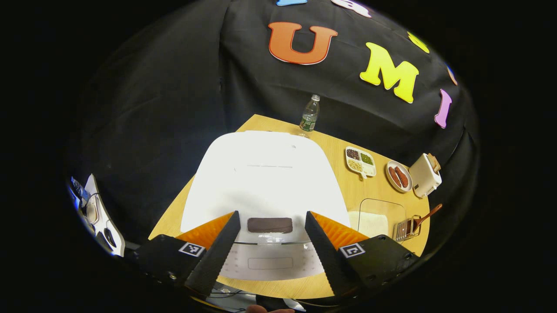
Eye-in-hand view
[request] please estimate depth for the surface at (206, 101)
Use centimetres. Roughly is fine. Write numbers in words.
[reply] Sixty-two centimetres.
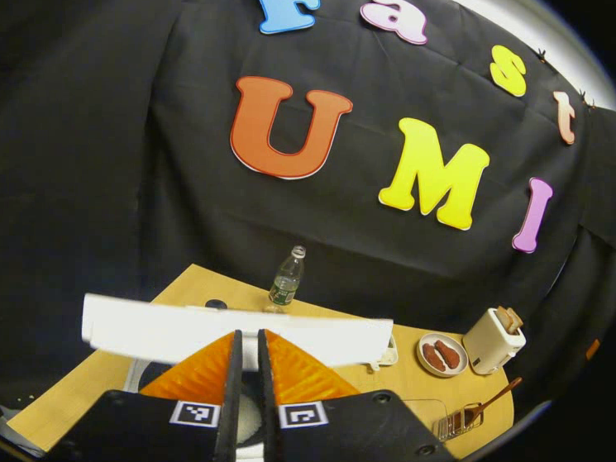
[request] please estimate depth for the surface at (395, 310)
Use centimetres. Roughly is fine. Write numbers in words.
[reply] Eighty-four centimetres.
